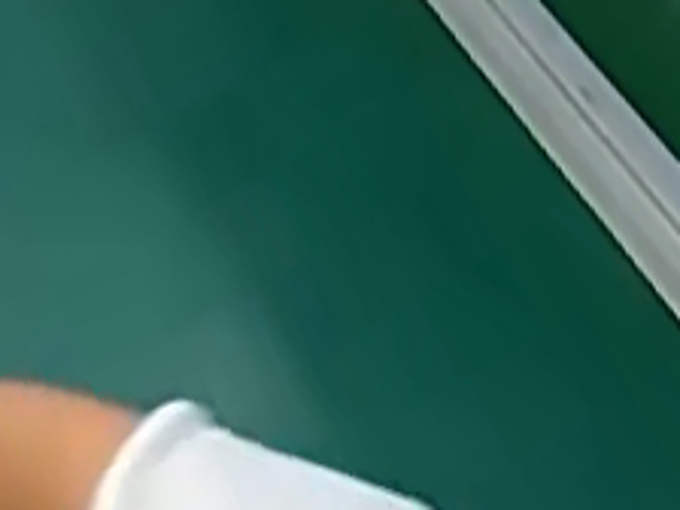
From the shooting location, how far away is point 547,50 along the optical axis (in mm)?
661

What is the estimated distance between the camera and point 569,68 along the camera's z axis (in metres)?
0.660

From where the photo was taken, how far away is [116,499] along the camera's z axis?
381 mm

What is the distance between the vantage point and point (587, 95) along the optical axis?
0.651 meters

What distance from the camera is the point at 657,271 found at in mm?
562

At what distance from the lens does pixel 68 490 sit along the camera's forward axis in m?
0.411
